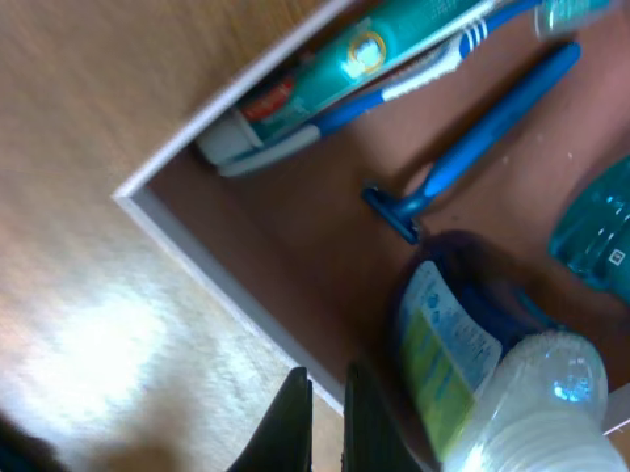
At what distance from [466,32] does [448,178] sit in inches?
2.46

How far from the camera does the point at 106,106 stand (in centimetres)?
18.6

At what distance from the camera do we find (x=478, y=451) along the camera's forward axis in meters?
0.147

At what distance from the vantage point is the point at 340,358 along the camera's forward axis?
0.183 metres

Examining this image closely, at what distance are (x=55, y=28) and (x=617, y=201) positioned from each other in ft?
0.872

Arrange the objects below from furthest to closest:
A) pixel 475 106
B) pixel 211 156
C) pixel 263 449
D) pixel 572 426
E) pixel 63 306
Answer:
pixel 63 306, pixel 475 106, pixel 211 156, pixel 572 426, pixel 263 449

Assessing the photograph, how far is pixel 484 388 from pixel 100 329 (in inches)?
7.73

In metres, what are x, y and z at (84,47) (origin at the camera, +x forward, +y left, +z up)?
(0.175, 0.096, 0.079)

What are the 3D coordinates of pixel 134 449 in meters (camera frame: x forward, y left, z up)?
(0.272, 0.117, -0.138)

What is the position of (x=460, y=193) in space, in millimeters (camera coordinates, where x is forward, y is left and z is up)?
(220, -75, 22)

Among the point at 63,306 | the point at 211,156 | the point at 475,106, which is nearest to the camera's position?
the point at 211,156

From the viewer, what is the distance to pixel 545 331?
0.150 metres

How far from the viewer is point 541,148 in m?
0.216

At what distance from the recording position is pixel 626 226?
0.196 metres

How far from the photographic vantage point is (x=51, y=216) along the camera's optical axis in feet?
0.668

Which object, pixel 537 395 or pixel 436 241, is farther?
pixel 436 241

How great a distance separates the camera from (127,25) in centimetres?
17.4

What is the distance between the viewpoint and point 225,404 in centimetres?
26.5

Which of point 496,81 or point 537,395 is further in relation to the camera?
point 496,81

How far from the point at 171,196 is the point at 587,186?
213mm

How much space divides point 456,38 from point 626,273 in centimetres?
12.8

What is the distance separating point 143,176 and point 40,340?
6.81 inches

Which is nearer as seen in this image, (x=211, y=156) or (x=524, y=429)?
(x=524, y=429)
